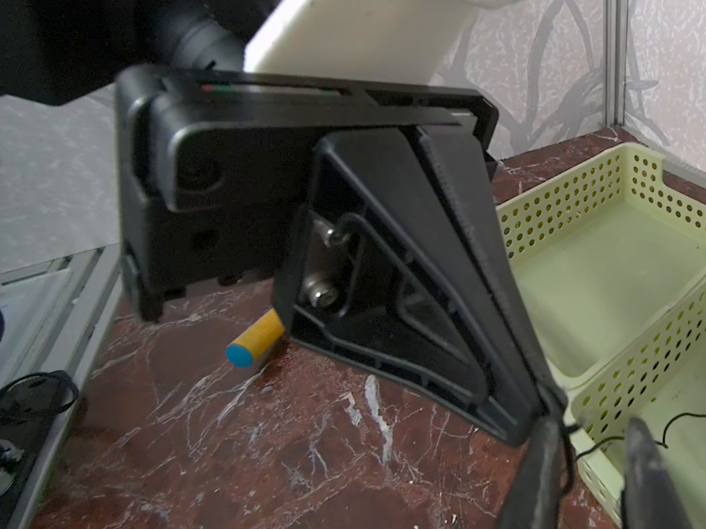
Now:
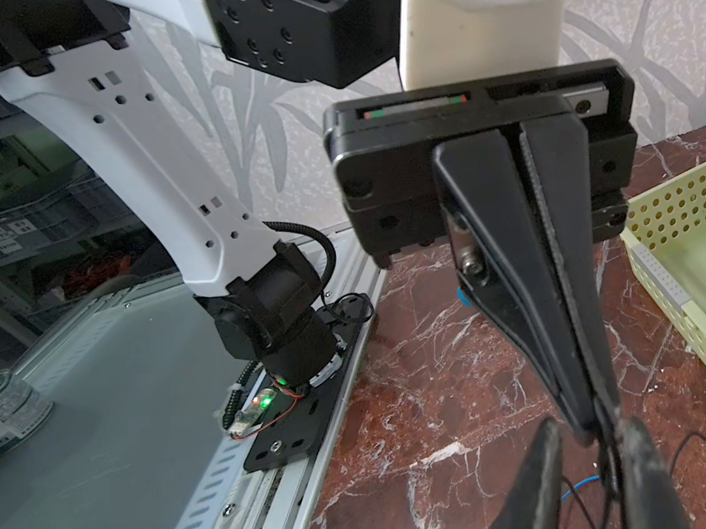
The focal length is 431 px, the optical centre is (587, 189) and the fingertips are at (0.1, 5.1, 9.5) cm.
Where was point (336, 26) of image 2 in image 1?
[38, 18]
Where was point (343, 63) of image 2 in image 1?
[59, 69]
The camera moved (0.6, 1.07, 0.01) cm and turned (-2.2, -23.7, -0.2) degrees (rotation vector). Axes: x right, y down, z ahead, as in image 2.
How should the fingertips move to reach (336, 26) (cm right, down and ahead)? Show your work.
Match in image 1: (38, 18)
Lens distortion: small, but non-square pixels can throw off triangulation
Depth ~ 18.3 cm
Right of the camera ~ -10.7 cm
Down from the camera ~ -6.5 cm
From the fingertips = (right, down, depth) - fingertips = (-10.7, -6.5, 18.3) - (0.1, 5.1, 9.5) = (-10.8, -11.6, 8.8) cm
Is that point where the fingertips would close? no
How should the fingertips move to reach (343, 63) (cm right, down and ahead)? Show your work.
Match in image 1: (59, 69)
Lens distortion: small, but non-square pixels can throw off triangulation
Depth ~ 19.3 cm
Right of the camera ~ -11.0 cm
Down from the camera ~ -5.3 cm
From the fingertips = (right, down, depth) - fingertips = (-11.0, -5.3, 19.3) - (0.1, 5.1, 9.5) = (-11.1, -10.4, 9.8) cm
Is that point where the fingertips would close? no
